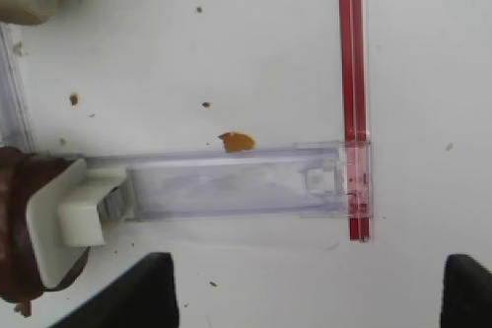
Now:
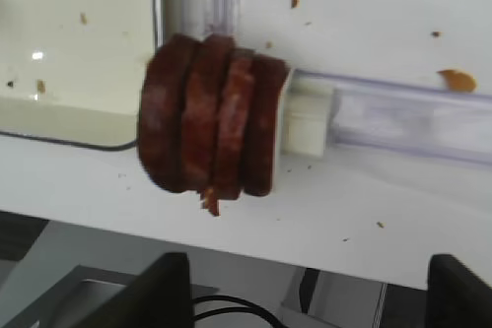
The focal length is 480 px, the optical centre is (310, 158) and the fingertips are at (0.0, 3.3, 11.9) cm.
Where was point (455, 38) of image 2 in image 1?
[222, 106]
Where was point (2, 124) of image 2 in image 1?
out of view
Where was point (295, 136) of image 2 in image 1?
[71, 228]
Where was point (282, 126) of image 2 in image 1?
[43, 225]
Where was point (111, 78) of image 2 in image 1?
out of view
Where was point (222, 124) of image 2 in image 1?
out of view
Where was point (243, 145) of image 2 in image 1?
[8, 251]
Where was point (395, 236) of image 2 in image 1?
[230, 292]
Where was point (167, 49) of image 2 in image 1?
out of view
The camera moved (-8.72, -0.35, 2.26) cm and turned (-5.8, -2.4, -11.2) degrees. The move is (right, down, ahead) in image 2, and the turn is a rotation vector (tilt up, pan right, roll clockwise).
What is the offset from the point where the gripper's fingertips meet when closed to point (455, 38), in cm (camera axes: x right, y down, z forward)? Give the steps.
Same point in image 1: (222, 106)
Lens distortion: small
Without the rotation = (222, 106) rotated by (5.8, 2.4, 11.2) degrees = (258, 42)
Disparity in x = 258 - 455 = -197 px
Pixels from centre = 258 - 310 = -52 px
Depth = (focal length × move right - pixels from centre × move ahead) / disparity = (480 × (-8.72) - (-52) × 2.26) / (-197) = (-4185.6 - (-117.52)) / (-197) = -4068.08 / (-197) = 20.7 cm
Right of the camera = (x - centre x) × depth / focal length = (455 - 310) × 20.7 / 480 = 6.3 cm
Down from the camera = (y - centre y) × depth / focal length = (38 - 158) × 20.7 / 480 = -5.2 cm
Offset = (right, down, depth) - fingertips = (6.3, -5.2, 20.7) - (0.0, 3.3, 11.9) = (6.3, -8.5, 8.8) cm
Between the fingers? no
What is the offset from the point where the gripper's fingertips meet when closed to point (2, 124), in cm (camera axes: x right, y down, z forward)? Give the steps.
Same point in image 1: out of view, so can't triangulate
Estimated depth ≈ 22.9 cm
Right of the camera ≈ -14.5 cm
Down from the camera ≈ -1.6 cm
Offset = (right, down, depth) - fingertips = (-14.5, -1.6, 22.9) - (0.0, 3.3, 11.9) = (-14.5, -4.9, 11.0) cm
Between the fingers? no
